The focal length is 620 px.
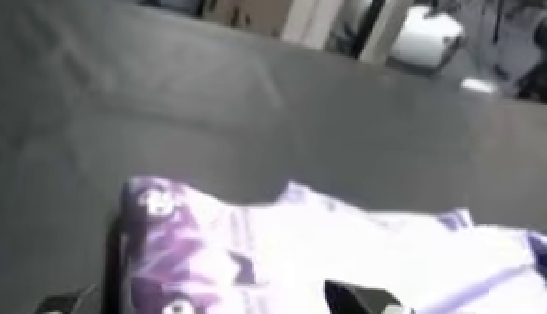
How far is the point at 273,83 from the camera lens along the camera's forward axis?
0.567m

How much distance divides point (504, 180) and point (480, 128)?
0.296 ft

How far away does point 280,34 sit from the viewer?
1428 mm

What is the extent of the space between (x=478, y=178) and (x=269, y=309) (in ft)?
1.140

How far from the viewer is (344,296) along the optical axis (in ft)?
0.756

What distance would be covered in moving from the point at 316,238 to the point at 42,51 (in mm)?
277

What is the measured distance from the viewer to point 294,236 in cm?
33.0

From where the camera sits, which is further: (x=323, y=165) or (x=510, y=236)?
(x=323, y=165)

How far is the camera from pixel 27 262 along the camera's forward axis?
0.983 feet

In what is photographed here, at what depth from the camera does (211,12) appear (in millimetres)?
2028

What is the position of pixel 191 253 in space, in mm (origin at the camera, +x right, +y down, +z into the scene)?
(-38, 44, 281)

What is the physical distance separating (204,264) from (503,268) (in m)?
0.176

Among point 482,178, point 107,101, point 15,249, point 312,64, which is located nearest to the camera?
point 15,249

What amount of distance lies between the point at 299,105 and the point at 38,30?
0.767ft

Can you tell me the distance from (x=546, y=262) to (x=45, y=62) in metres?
0.364

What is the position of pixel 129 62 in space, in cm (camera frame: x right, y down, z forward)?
(-12.0, -7.9, 50.1)

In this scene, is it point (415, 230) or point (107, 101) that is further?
point (107, 101)

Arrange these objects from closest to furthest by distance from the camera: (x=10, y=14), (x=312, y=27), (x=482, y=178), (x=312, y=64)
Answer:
1. (x=10, y=14)
2. (x=482, y=178)
3. (x=312, y=64)
4. (x=312, y=27)

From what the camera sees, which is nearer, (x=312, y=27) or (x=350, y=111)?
(x=350, y=111)

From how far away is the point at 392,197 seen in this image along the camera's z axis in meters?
0.481

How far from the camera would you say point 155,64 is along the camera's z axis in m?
0.514

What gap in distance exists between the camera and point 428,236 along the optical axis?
36.7 centimetres

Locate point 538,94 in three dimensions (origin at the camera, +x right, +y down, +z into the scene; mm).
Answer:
(938, -225, 2335)
